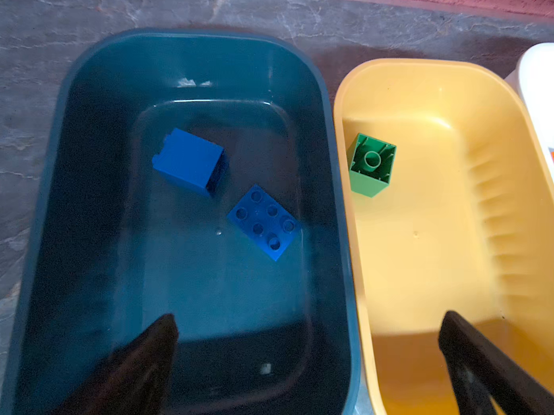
in this photo, which way does the teal container at pixel 137,250 have to slide to end up at the blue brick at pixel 259,215: right or left?
Right
In comparison with the yellow container at pixel 460,239, is the teal container at pixel 137,250 positioned left or right in the photo?
Left
Assess: is the blue brick at pixel 259,215 too wide for a finger spread of 58 millimetres?
No
